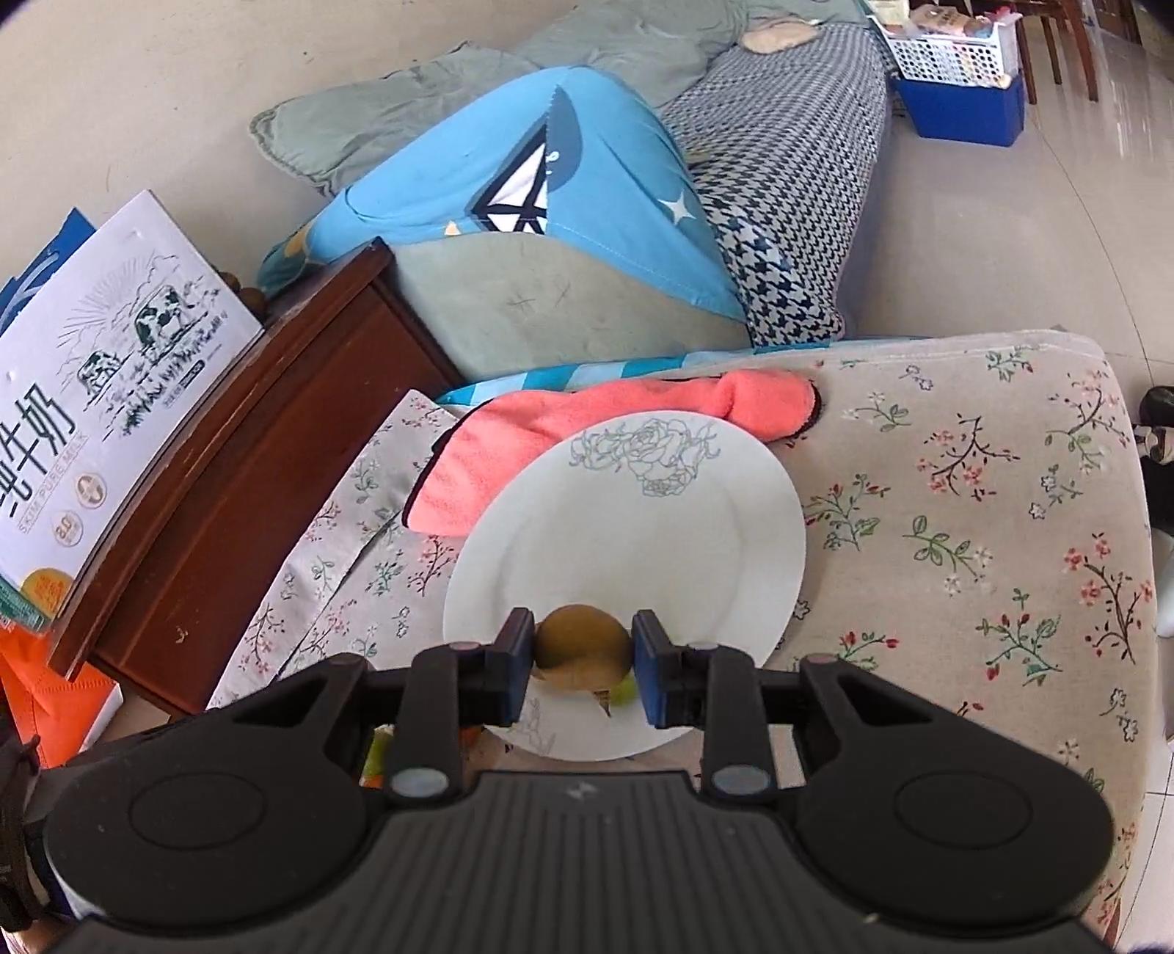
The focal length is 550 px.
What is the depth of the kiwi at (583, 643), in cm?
13.6
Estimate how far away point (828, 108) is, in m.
0.664
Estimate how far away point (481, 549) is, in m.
0.337
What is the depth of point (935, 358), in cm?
27.7
